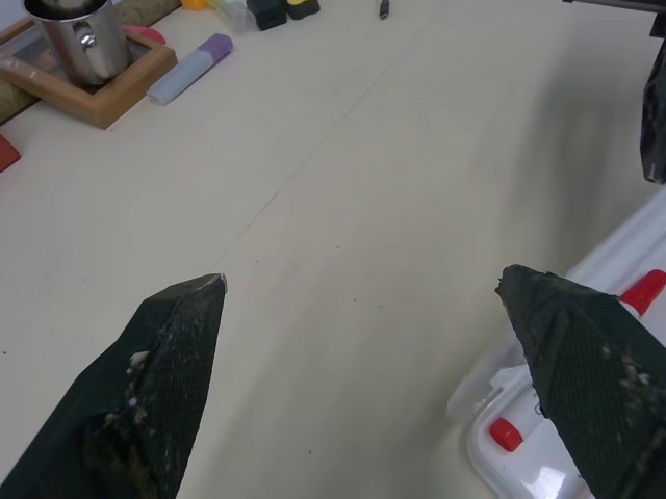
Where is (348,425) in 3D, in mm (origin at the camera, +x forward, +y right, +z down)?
(202, 8, 86)

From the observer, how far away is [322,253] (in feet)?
0.884

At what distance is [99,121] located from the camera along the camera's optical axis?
0.375 metres

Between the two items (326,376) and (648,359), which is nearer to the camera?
(648,359)

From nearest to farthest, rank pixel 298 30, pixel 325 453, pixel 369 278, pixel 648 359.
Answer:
pixel 648 359 → pixel 325 453 → pixel 369 278 → pixel 298 30

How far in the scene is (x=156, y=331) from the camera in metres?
0.068

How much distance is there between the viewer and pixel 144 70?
0.395 m

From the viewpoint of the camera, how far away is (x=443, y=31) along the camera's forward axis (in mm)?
407

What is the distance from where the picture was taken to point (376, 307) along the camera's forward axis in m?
0.238

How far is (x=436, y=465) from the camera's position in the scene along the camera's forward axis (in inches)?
7.33

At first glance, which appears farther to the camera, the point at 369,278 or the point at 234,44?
the point at 234,44

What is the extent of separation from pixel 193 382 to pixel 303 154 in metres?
0.274

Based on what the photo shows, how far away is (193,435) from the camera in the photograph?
77 mm

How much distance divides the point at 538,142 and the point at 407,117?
102 mm

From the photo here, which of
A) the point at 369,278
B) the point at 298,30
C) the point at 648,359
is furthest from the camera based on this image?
the point at 298,30

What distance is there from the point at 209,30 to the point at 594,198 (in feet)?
1.437

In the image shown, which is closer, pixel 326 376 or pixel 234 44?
pixel 326 376

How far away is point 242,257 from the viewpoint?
0.279 metres

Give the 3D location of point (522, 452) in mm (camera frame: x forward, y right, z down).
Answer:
(181, 85, 90)

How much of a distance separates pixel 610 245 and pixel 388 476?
175 millimetres

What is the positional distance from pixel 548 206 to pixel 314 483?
0.210 metres

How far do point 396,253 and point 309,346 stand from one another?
0.079 meters

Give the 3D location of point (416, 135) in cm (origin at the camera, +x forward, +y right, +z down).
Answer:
(32.2, 6.6, -9.1)
